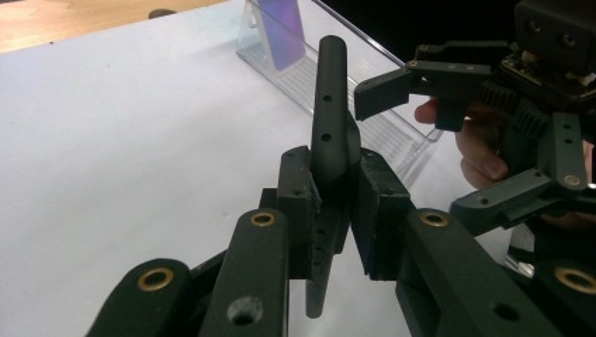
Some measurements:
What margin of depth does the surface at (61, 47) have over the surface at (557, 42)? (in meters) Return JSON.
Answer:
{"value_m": 0.143}
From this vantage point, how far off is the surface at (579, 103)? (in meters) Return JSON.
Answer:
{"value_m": 0.155}
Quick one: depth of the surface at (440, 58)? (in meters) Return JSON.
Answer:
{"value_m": 0.222}
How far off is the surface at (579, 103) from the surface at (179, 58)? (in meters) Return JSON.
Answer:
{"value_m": 0.352}
